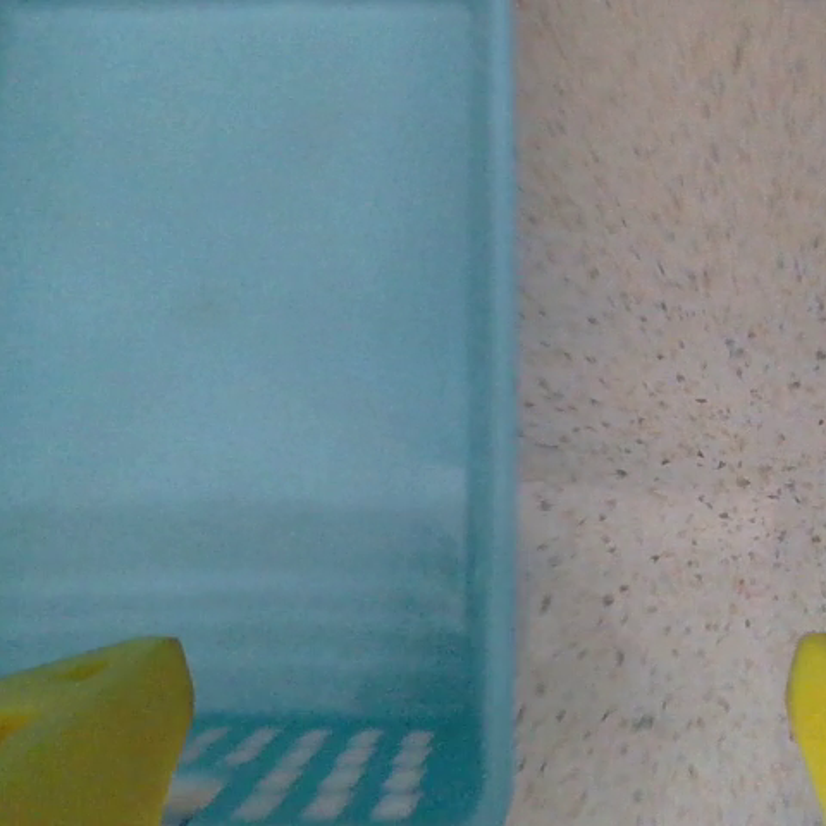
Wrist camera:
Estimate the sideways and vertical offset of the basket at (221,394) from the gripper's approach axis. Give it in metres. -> Move 0.091 m to the left and 0.024 m down.
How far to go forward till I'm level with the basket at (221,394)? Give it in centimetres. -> 14.5 cm more.
